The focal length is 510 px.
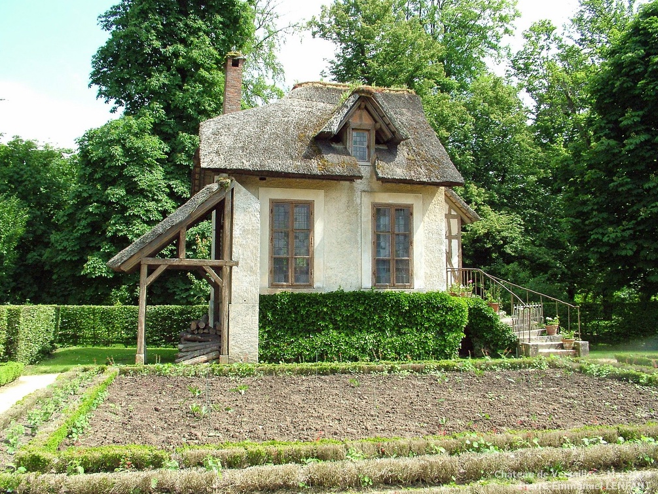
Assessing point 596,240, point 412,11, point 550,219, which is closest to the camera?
point 596,240

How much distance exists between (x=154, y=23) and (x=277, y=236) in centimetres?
1416

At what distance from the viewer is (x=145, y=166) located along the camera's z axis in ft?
71.6

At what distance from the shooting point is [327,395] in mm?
9250

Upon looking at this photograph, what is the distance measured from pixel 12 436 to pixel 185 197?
651 inches

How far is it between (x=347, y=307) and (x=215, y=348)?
12.0 feet

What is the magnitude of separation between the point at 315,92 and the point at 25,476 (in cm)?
1451

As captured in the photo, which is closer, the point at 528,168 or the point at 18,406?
the point at 18,406

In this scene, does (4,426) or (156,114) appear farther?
(156,114)

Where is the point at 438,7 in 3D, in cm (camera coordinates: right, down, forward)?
(798, -1736, 3728)

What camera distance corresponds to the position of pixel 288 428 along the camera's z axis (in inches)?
290

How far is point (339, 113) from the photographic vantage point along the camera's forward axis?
48.7 ft

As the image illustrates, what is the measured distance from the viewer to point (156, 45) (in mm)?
22583

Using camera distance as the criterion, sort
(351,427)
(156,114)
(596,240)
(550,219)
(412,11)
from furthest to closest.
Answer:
(412,11), (550,219), (156,114), (596,240), (351,427)

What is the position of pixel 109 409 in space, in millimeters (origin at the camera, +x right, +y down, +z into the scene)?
(-3574, 2641, 8377)

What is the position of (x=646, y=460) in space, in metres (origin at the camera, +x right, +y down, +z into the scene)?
(3.90, 2.61, 6.30)

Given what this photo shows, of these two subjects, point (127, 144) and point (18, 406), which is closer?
point (18, 406)

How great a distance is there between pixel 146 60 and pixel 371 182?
14.1 meters

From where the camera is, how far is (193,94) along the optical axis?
74.5 ft

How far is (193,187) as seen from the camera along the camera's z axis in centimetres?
1943

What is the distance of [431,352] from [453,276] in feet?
11.9

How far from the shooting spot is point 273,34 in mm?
32096

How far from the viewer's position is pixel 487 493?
5.24 meters
